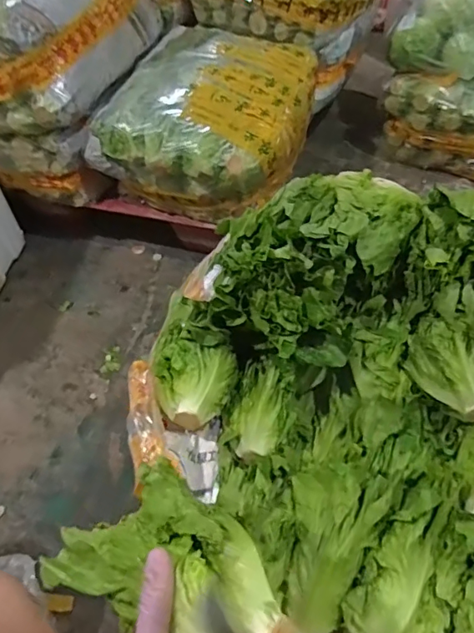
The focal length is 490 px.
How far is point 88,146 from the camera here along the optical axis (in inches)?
41.17

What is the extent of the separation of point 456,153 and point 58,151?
99.9 cm

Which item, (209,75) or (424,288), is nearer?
(424,288)

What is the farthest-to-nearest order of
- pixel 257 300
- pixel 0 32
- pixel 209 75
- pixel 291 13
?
pixel 291 13 > pixel 209 75 > pixel 0 32 > pixel 257 300

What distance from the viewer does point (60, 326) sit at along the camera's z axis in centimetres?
111.3

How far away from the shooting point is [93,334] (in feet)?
3.57

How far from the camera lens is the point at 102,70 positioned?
1053 millimetres

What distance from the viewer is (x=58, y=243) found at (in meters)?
1.30

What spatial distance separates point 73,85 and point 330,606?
3.347ft

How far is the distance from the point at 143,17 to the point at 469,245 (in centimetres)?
104.6

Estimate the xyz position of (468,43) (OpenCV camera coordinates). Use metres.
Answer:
(0.579, -0.681, 1.231)

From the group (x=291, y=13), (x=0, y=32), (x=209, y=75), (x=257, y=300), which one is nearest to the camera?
(x=257, y=300)

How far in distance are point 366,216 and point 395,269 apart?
0.07 metres

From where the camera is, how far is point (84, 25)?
3.351ft

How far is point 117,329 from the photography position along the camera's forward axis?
1094mm

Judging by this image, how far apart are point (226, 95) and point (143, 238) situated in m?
0.43

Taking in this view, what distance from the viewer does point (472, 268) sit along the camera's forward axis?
539 mm

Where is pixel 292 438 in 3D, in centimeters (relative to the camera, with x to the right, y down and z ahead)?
(6.5, 14.2, 57.8)

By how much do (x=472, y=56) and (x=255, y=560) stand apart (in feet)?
4.42

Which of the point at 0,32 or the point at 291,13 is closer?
the point at 0,32

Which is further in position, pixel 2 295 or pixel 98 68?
pixel 2 295

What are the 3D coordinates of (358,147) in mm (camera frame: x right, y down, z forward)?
(384, -535, 1558)

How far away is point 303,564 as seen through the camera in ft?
1.53
